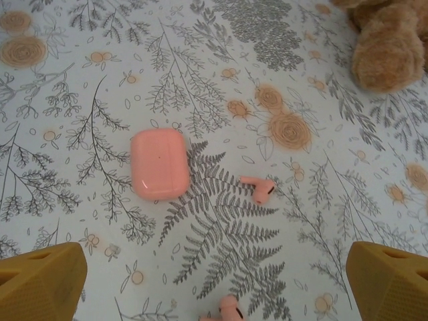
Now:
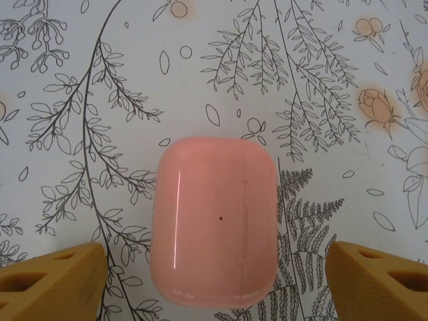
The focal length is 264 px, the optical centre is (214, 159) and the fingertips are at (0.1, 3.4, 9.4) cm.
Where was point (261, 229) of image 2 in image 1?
[178, 161]
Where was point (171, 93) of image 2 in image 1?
[132, 117]
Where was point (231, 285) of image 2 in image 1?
[168, 185]
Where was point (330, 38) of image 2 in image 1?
[209, 81]
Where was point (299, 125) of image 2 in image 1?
[198, 122]
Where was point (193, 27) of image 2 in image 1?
[139, 86]
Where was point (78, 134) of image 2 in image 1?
[90, 140]
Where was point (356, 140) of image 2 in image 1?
[229, 124]
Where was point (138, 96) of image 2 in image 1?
[117, 120]
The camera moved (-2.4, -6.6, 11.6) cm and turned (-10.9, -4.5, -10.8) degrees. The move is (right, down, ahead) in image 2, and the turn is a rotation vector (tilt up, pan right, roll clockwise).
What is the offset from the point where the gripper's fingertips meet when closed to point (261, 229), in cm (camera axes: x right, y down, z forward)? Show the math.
Match in image 1: (178, 161)
Lens distortion: small
Without the rotation = (178, 161) rotated by (10.9, 4.5, 10.8) degrees = (203, 106)
Disparity in y = 106 − 229 = -123 px
Pixels from centre = 106 − 159 = -53 px
Depth = (focal length × move down − pixels from centre × move ahead) ÷ disparity = (264 × (-6.6) − (-53) × 11.6) ÷ (-123) = (-1742.4 − (-614.8)) ÷ (-123) = -1127.6 ÷ (-123) = 9.2 cm
Right of the camera = (x − centre x) × depth ÷ focal length = (261 − 214) × 9.2 ÷ 264 = 1.6 cm
Down from the camera = (y − centre y) × depth ÷ focal length = (229 − 159) × 9.2 ÷ 264 = 2.4 cm
From the fingertips = (right, down, depth) − fingertips = (1.6, 2.4, 9.2) − (0.1, 3.4, 9.4) = (1.5, -1.0, -0.2) cm
Is that point where the fingertips would close? maybe
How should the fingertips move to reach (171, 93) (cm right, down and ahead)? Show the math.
Match in image 1: (132, 117)
Lens distortion: small
Without the rotation = (132, 117) rotated by (10.9, 4.5, 10.8) degrees = (165, 51)
Disparity in y = 51 − 93 = -42 px
Pixels from centre = 51 − 159 = -108 px
Depth = (focal length × move down − pixels from centre × move ahead) ÷ disparity = (264 × (-6.6) − (-108) × 11.6) ÷ (-42) = (-1742.4 − (-1252.8)) ÷ (-42) = -489.6 ÷ (-42) = 11.7 cm
Right of the camera = (x − centre x) × depth ÷ focal length = (171 − 214) × 11.7 ÷ 264 = -1.9 cm
Down from the camera = (y − centre y) × depth ÷ focal length = (93 − 159) × 11.7 ÷ 264 = -2.9 cm
From the fingertips = (right, down, depth) − fingertips = (-1.9, -2.9, 11.7) − (0.1, 3.4, 9.4) = (-2.0, -6.3, 2.3) cm
Is that point where the fingertips would close? no
